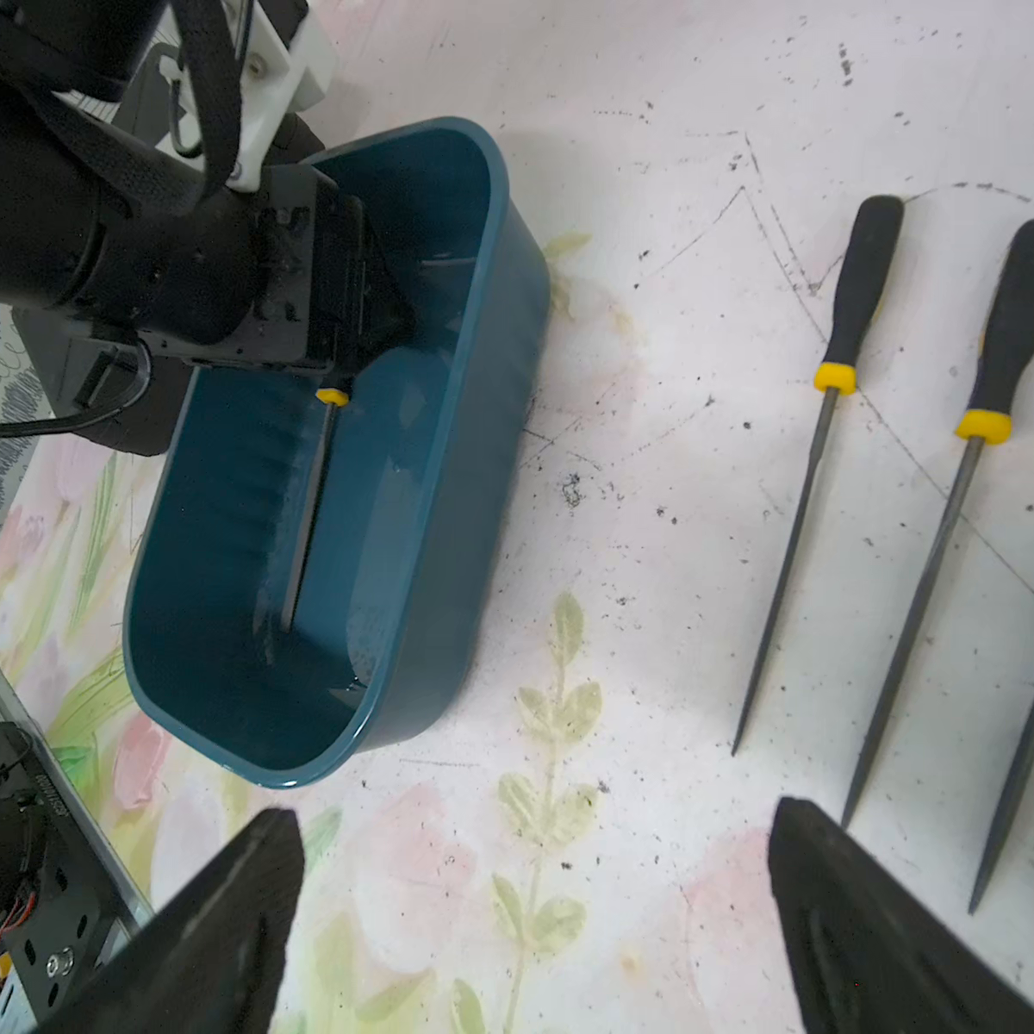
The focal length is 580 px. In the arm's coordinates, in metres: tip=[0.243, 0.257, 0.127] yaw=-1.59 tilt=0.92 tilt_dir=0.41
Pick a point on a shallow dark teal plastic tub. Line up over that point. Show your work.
Shallow dark teal plastic tub: at (240, 687)
Spot straight below the gripper: (698, 784)
Gap right in the image ≈ -0.205 m
Gap up in the image ≈ 0.031 m
Image right, in the arm's axes = (cos(yaw), sin(yaw)) = (cos(-1.59), sin(-1.59)) = (-0.019, -1.000)
Image up, in the arm's axes = (-sin(yaw), cos(yaw)) = (1.000, -0.019)
Move = gap right * image right + gap up * image up = -0.205 * (-0.019, -1.000) + 0.031 * (1.000, -0.019) = (0.035, 0.204) m
New position = tip + move = (0.243, 0.257) + (0.035, 0.204) = (0.278, 0.461) m
Distance to move = sqrt(0.035^2 + 0.204^2) = 0.207 m
Lined up before moving (within 0.02 m)? 0.207 >= 0.02, so no
